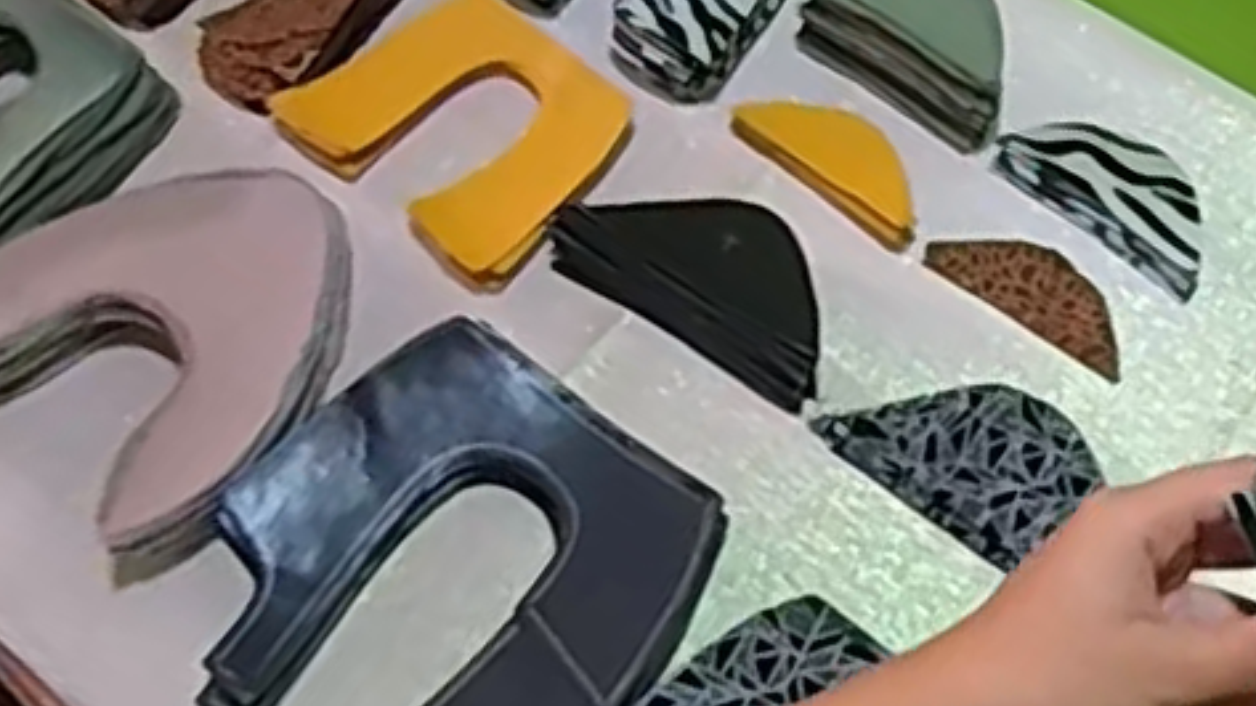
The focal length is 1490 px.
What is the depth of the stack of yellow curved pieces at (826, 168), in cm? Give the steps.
Opposite edges: (738, 105), (915, 238)
Physical span: about 11.1 cm
Apparent span = sqrt((915 - 738)^2 + (238 - 105)^2) = 221 px
Depth = focal length * physical span / apparent span = 1490 * 11.1 / 221 = 74.8 cm
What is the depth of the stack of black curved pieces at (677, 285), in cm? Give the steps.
Opposite edges: (551, 224), (817, 387)
Physical span: about 14.8 cm
Apparent span = sqrt((817 - 551)^2 + (387 - 224)^2) = 312 px
Depth = focal length * physical span / apparent span = 1490 * 14.8 / 312 = 70.7 cm
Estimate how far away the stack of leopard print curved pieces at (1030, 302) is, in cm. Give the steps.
Opposite edges: (924, 246), (1121, 368)
Physical span: about 11.2 cm
Apparent span = sqrt((1121 - 924)^2 + (368 - 246)^2) = 232 px
Depth = focal length * physical span / apparent span = 1490 * 11.2 / 232 = 71.9 cm
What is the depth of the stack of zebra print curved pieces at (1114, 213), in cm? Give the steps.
Opposite edges: (996, 140), (1199, 282)
Physical span: about 12.5 cm
Apparent span = sqrt((1199 - 996)^2 + (282 - 140)^2) = 248 px
Depth = focal length * physical span / apparent span = 1490 * 12.5 / 248 = 75.1 cm
